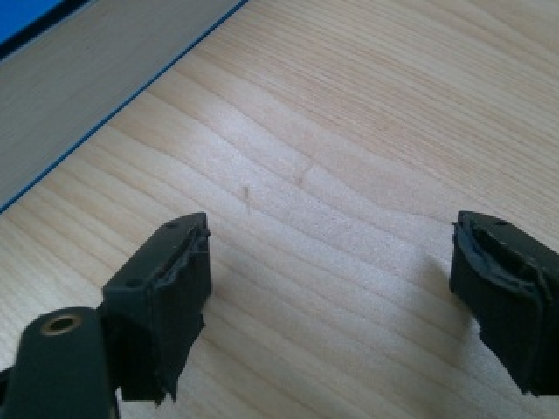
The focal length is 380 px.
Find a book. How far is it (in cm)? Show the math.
Position in the image: (11, 121)
Edges: (1, 34), (89, 137)
Apparent span = √((89 − 1)² + (137 − 34)²) = 135 px
True span ≈ 3.8 cm
Distance = focal length × true span ÷ apparent span = 380 × 3.8 ÷ 135 = 10.7 cm
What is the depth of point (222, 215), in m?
0.115
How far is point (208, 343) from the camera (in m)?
0.098
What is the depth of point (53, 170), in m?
0.122
